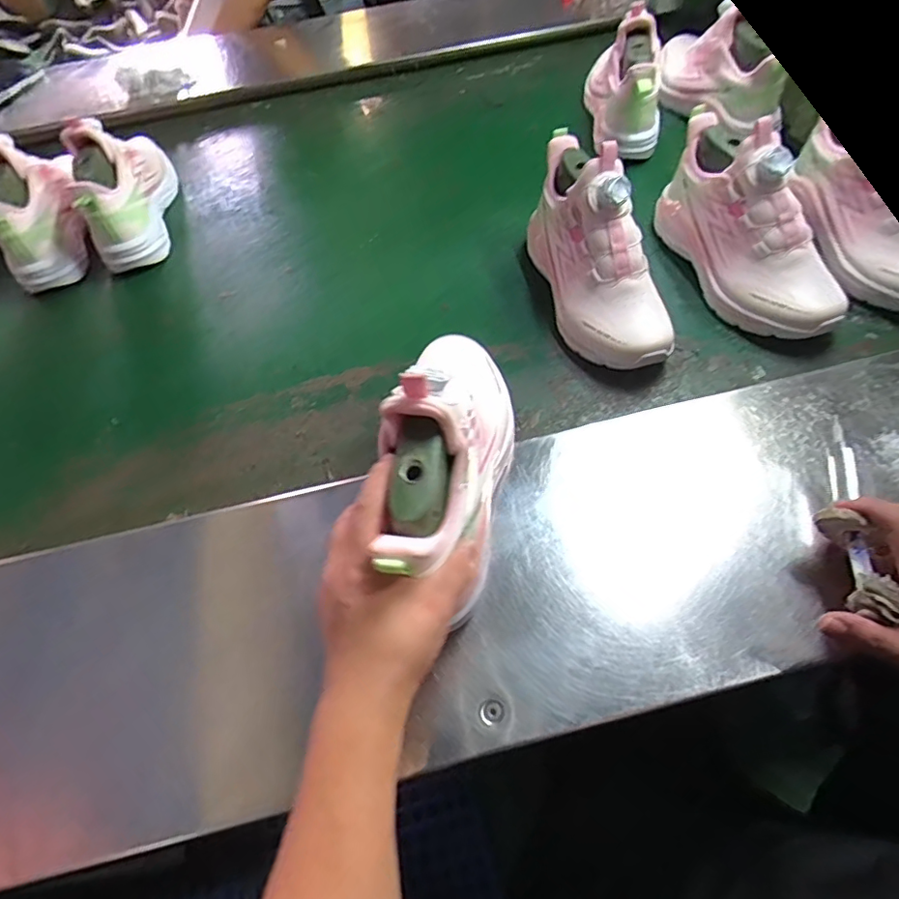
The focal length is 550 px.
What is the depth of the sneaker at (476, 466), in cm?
41.5
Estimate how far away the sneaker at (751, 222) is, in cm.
57.6
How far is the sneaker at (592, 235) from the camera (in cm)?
57.8
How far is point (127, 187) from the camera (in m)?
0.704
